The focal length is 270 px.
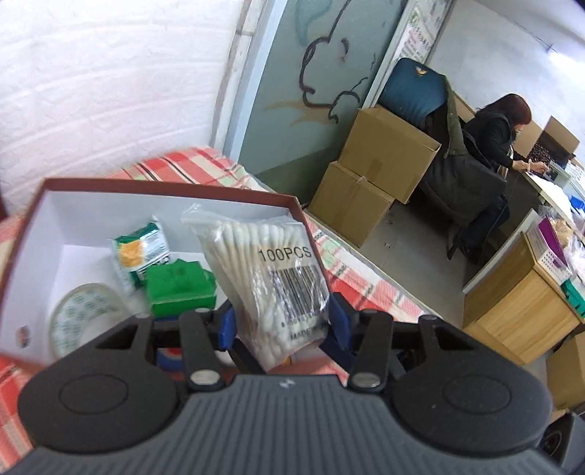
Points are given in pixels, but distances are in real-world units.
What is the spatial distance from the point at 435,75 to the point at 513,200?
1097 millimetres

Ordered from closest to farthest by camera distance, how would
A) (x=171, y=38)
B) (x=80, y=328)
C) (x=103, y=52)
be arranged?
(x=80, y=328) < (x=103, y=52) < (x=171, y=38)

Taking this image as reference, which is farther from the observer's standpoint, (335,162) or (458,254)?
(458,254)

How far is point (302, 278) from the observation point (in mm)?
141

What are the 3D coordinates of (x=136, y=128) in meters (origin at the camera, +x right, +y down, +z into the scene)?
(-0.275, -0.200, 0.423)

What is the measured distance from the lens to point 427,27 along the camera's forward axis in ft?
3.79

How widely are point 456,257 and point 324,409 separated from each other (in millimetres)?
1780

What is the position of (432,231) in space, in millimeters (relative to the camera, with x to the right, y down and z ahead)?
(949, -30, 1583)

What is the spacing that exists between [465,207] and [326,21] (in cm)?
121.3

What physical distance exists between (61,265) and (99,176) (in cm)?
23.7

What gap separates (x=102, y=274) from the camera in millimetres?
256

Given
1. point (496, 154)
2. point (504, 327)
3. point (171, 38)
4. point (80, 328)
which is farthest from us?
point (496, 154)

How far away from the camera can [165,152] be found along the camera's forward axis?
0.52 meters

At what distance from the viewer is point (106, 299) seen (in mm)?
213

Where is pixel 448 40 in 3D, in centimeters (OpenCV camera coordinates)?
(130.2, -156.3, 145.7)

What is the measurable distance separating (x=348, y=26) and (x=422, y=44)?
1024 millimetres

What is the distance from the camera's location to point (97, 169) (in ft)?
1.30

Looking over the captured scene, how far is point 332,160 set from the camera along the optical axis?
52.89 inches

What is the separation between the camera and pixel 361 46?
825 millimetres

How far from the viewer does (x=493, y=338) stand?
91.0 cm

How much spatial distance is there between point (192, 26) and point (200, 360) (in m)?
0.53

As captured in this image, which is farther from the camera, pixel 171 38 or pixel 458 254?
pixel 458 254

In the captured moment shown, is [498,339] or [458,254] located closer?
[498,339]
